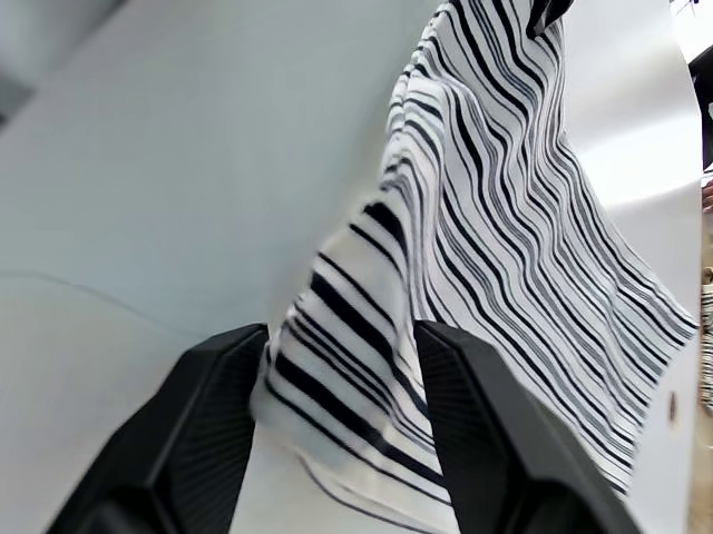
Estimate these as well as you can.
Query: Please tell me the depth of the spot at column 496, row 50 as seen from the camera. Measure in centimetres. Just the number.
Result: 16.8
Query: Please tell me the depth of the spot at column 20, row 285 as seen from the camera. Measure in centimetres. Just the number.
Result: 8.7
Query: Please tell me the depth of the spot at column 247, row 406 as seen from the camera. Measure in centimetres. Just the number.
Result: 8.1
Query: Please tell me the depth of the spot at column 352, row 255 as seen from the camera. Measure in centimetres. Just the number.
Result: 9.2
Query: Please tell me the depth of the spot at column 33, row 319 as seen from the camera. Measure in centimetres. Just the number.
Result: 8.8
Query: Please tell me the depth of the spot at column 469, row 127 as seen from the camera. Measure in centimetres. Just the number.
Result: 15.9
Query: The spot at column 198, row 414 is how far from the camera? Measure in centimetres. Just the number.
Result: 6.1
